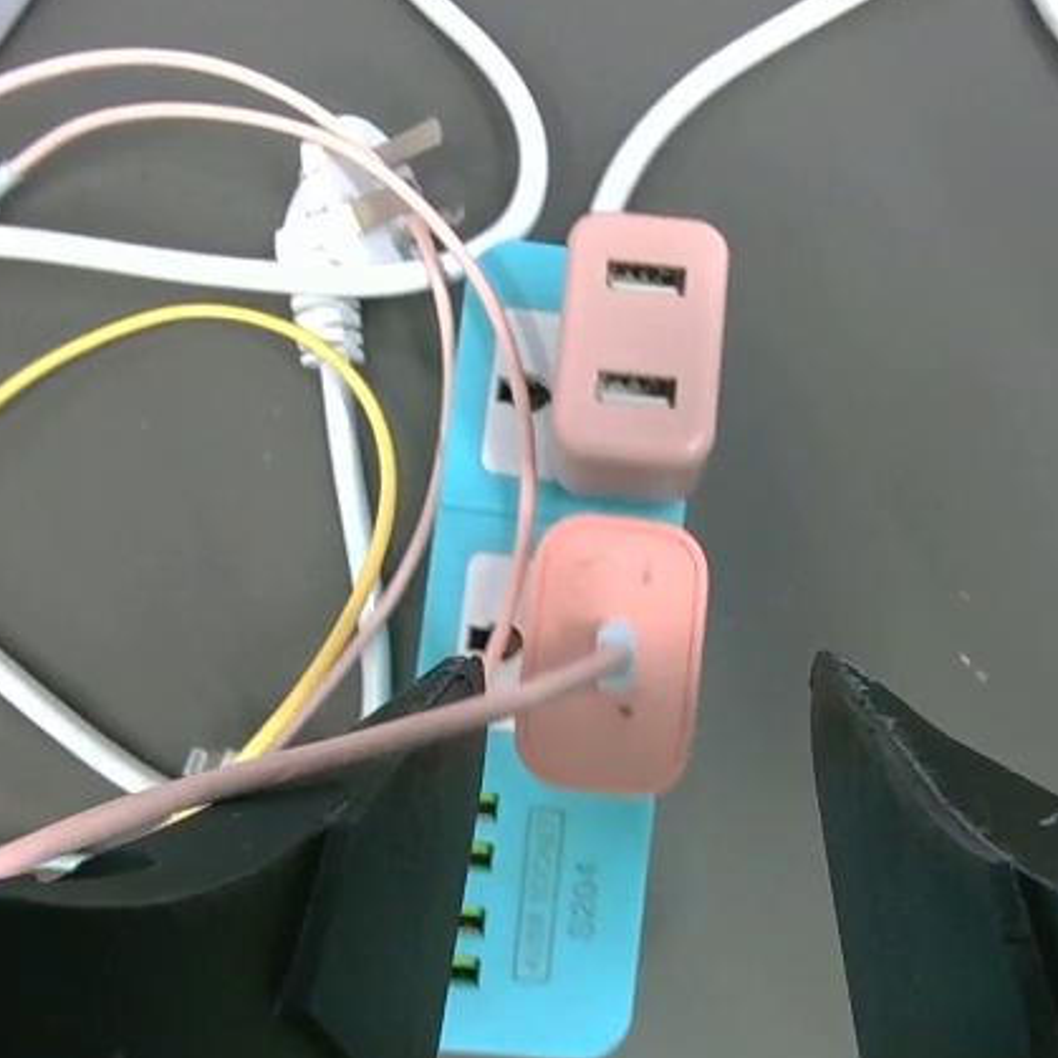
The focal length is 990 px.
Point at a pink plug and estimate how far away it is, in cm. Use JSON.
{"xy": [622, 582], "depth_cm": 15.0}
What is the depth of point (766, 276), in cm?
23.1
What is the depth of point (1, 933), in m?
0.04
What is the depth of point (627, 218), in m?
0.15
